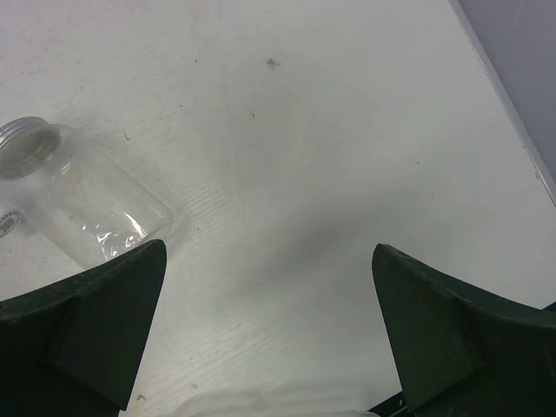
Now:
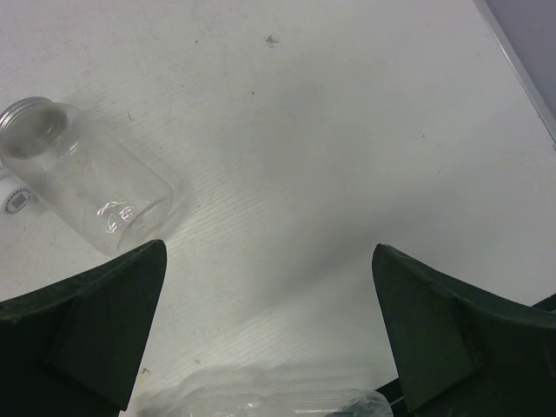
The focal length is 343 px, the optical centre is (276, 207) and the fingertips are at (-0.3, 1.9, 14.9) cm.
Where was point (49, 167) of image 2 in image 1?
[40, 187]
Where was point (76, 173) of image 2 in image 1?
[67, 193]
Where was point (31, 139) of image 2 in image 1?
[21, 158]
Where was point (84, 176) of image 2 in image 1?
[76, 196]
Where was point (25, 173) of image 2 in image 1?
[14, 194]
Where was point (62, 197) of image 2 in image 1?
[53, 218]
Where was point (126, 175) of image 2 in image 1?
[121, 195]
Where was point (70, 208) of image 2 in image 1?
[61, 230]
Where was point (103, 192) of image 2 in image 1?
[97, 213]
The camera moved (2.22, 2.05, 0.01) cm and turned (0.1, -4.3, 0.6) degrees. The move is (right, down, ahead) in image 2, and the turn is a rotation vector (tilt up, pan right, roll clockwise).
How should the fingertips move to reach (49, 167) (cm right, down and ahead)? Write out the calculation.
In image 1: (40, 187)
Lens distortion: small
With the camera's turn undone = (40, 187) rotated by (-0.1, 4.3, -0.6) degrees = (76, 191)
Disparity in x = 76 - 49 = 27 px
Pixels from centre = 76 - 276 = -200 px
Depth = (focal length · move right - pixels from centre · move ahead) / disparity = (343 · 2.22 - (-200) · 0.01) / 27 = (761.46 - (-2)) / 27 = 763.46 / 27 = 28.3 cm
Right of the camera ≈ -18.9 cm
Down from the camera ≈ -3.4 cm
From the fingertips = (right, down, depth) - fingertips = (-18.9, -3.4, 28.3) - (-0.3, 1.9, 14.9) = (-18.6, -5.3, 13.4) cm
Between the fingers? no
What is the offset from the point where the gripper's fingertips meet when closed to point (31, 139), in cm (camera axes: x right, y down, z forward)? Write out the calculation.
In image 1: (21, 158)
Lens distortion: small
With the camera's turn undone = (21, 158) rotated by (-0.1, 4.3, -0.6) degrees = (59, 163)
Disparity in x = 59 - 31 = 28 px
Pixels from centre = 59 - 276 = -217 px
Depth = (focal length · move right - pixels from centre · move ahead) / disparity = (343 · 2.22 - (-217) · 0.01) / 28 = (761.46 - (-2.17)) / 28 = 763.63 / 28 = 27.3 cm
Right of the camera ≈ -19.8 cm
Down from the camera ≈ -5.5 cm
From the fingertips = (right, down, depth) - fingertips = (-19.8, -5.5, 27.3) - (-0.3, 1.9, 14.9) = (-19.5, -7.4, 12.4) cm
Between the fingers? no
